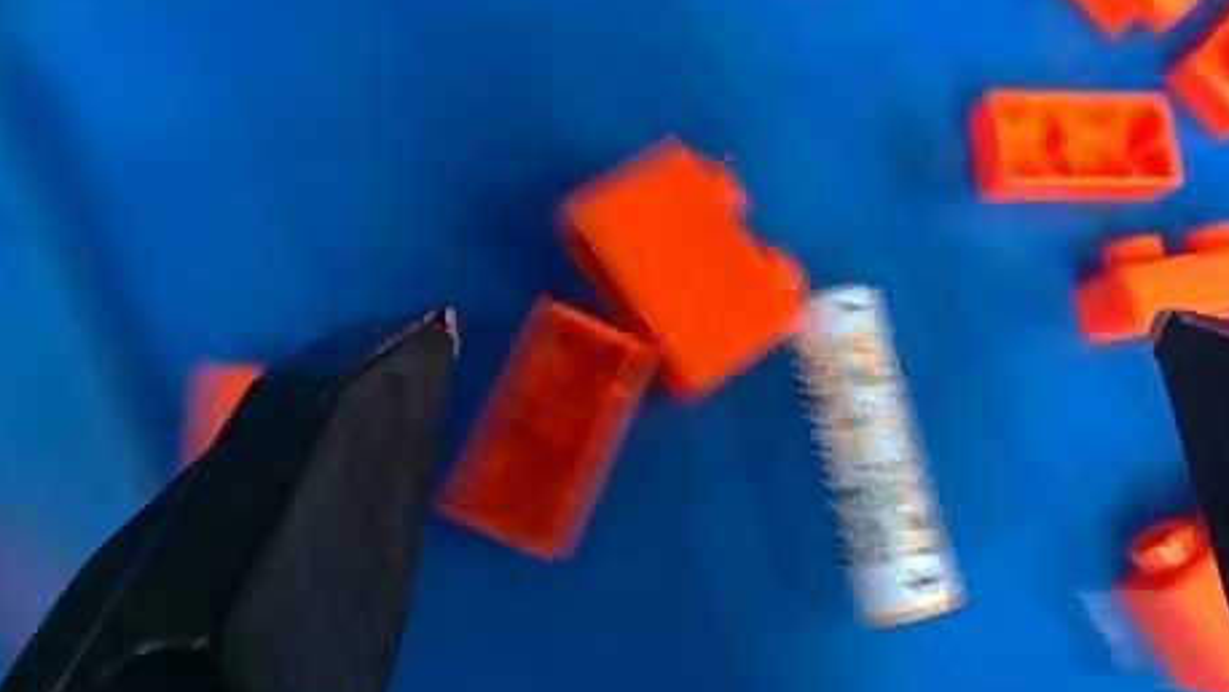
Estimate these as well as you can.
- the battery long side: 5 cm
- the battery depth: 14 cm
